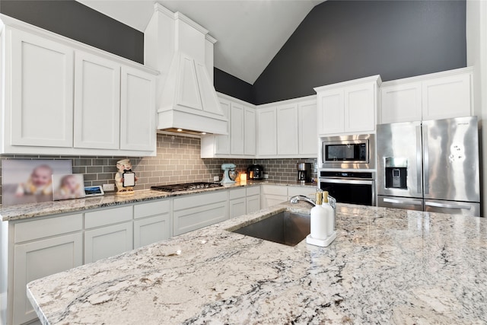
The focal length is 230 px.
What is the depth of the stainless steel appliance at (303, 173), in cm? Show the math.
Opposite edges: (304, 162), (304, 183)
Real size ≈ 36.0 cm
Size in the image = 183 - 162 = 21 px
Depth = focal length · real size / size in the image = 230 · 36.0 / 21 = 394.3 cm
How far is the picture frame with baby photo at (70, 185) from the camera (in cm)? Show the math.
Opposite edges: (52, 186), (84, 186)
Real size ≈ 31.0 cm
Size in the image = 84 - 52 = 32 px
Depth = focal length · real size / size in the image = 230 · 31.0 / 32 = 222.8 cm
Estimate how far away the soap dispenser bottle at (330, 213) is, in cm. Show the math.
Opposite edges: (324, 190), (333, 233)
Real size ≈ 19.9 cm
Size in the image = √((333 - 324)² + (233 - 190)²) = 44 px
Depth = focal length · real size / size in the image = 230 · 19.9 / 44 = 104.0 cm
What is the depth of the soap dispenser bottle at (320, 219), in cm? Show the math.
Opposite edges: (321, 192), (319, 240)
Real size ≈ 21.1 cm
Size in the image = √((321 - 319)² + (240 - 192)²) = 48 px
Depth = focal length · real size / size in the image = 230 · 21.1 / 48 = 101.1 cm
